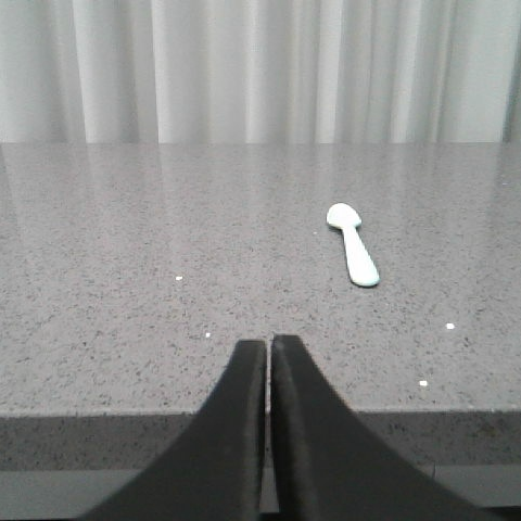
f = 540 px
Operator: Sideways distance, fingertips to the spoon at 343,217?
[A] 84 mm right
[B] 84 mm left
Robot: A
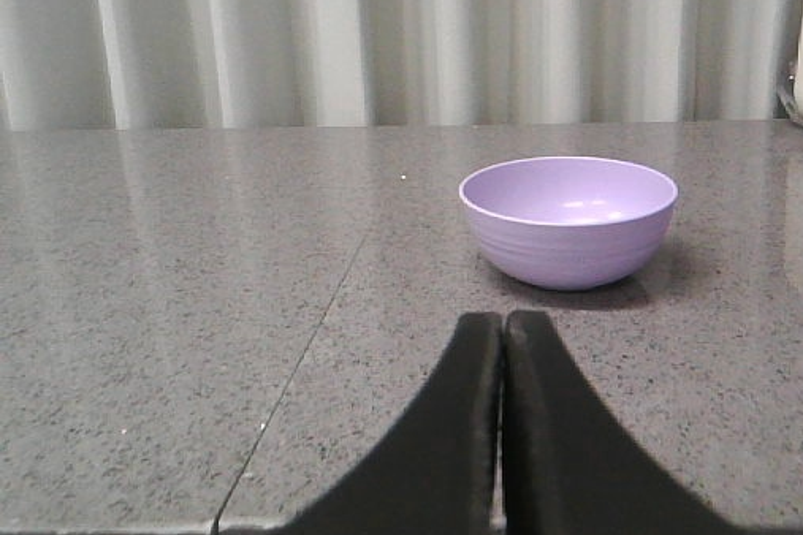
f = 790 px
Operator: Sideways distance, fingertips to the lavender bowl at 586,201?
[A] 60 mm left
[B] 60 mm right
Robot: B
